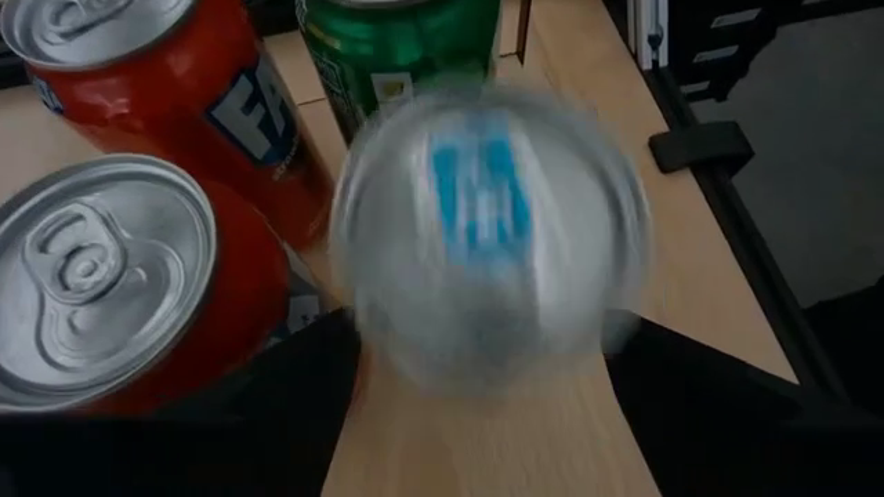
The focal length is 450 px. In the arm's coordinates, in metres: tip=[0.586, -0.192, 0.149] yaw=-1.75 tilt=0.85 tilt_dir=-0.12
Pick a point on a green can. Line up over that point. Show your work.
Green can: pixel (388, 46)
Spot straight below the gripper: (486, 330)
Gap right in the picture: about -0.023 m
Gap up in the picture: about 0.071 m
Picture right, in the arm's axes = (cos(yaw), sin(yaw)) = (cos(-1.75), sin(-1.75)) = (-0.178, -0.984)
Picture up, in the arm's axes = (-sin(yaw), cos(yaw)) = (0.984, -0.178)
Move = gap right * picture right + gap up * picture up = -0.023 * (-0.178, -0.984) + 0.071 * (0.984, -0.178) = (0.074, 0.010) m
New position = tip + move = (0.586, -0.192) + (0.074, 0.010) = (0.660, -0.182) m
Distance to move = sqrt(0.074^2 + 0.010^2) = 0.075 m
Lined up to begin with (within 0.02 m)? 0.075 >= 0.02, so no
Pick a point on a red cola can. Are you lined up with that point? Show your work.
Red cola can: pixel (145, 264)
Spot straight below the gripper: (486, 330)
Gap right in the picture: about -0.062 m
Gap up in the picture: about 0.002 m
Picture right, in the arm's axes = (cos(yaw), sin(yaw)) = (cos(-1.75), sin(-1.75)) = (-0.178, -0.984)
Picture up, in the arm's axes = (-sin(yaw), cos(yaw)) = (0.984, -0.178)
Move = gap right * picture right + gap up * picture up = -0.062 * (-0.178, -0.984) + 0.002 * (0.984, -0.178) = (0.013, 0.061) m
New position = tip + move = (0.586, -0.192) + (0.013, 0.061) = (0.599, -0.131) m
Distance to move = sqrt(0.013^2 + 0.061^2) = 0.062 m
Lined up (within 0.02 m)? 0.062 >= 0.02, so no
